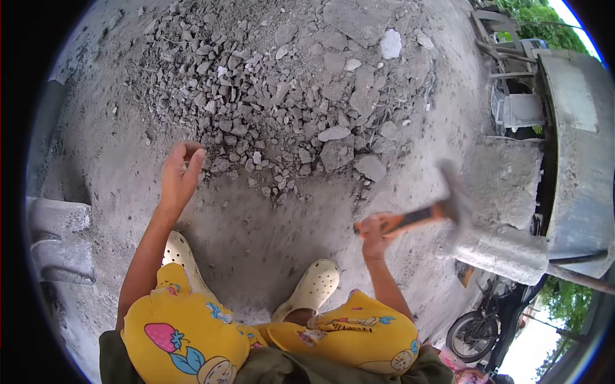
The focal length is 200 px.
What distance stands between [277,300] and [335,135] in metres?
0.462

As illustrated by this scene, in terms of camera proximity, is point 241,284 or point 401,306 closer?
point 401,306

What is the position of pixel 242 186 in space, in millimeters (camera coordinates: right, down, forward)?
(-186, -21, 395)

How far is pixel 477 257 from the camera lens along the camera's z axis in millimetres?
664

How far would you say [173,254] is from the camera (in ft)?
0.981

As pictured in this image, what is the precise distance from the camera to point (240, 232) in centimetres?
40.9

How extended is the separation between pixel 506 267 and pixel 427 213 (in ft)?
2.387

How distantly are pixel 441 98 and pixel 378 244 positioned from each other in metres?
0.708

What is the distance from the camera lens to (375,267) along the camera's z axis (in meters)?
0.369

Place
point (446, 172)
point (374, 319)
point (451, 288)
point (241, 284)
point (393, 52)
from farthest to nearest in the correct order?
point (451, 288) > point (241, 284) > point (393, 52) > point (374, 319) > point (446, 172)

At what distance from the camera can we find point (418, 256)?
77.0 cm

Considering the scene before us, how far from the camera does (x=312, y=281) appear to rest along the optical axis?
47.3 centimetres

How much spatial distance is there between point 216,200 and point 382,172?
1.416ft

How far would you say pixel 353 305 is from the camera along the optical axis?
0.313 meters

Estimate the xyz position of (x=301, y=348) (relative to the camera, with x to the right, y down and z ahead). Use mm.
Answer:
(-43, 238, 238)

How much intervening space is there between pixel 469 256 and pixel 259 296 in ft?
2.860

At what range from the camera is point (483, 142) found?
81.0cm

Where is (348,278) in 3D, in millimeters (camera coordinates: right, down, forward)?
(62, 263, 586)

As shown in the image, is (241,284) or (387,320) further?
(241,284)

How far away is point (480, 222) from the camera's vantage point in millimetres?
692

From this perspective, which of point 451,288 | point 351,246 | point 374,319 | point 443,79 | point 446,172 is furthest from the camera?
point 451,288

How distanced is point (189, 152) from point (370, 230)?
13.48 inches

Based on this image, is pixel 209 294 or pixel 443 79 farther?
pixel 443 79
